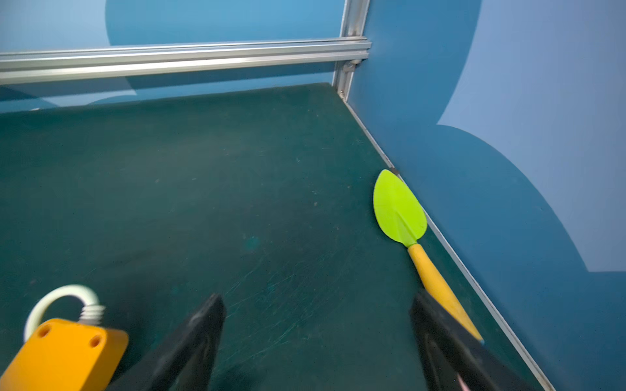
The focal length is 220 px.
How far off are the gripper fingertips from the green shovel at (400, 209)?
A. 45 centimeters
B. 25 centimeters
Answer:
B
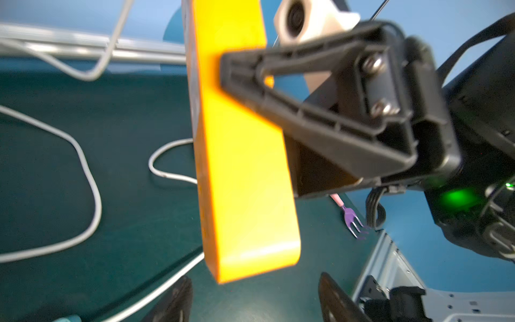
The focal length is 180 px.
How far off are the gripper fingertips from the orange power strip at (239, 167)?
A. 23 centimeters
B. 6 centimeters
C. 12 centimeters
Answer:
B
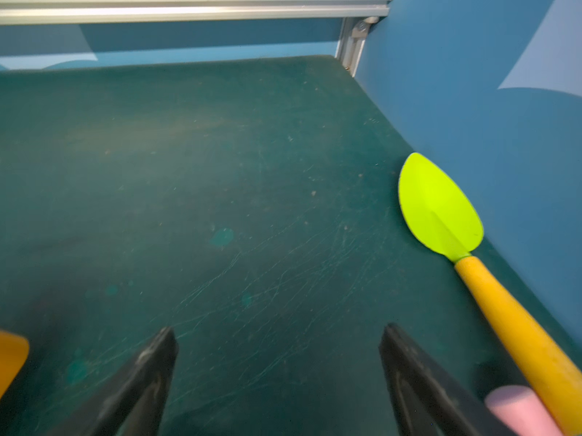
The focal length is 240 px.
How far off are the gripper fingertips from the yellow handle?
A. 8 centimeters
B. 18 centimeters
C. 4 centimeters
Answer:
B
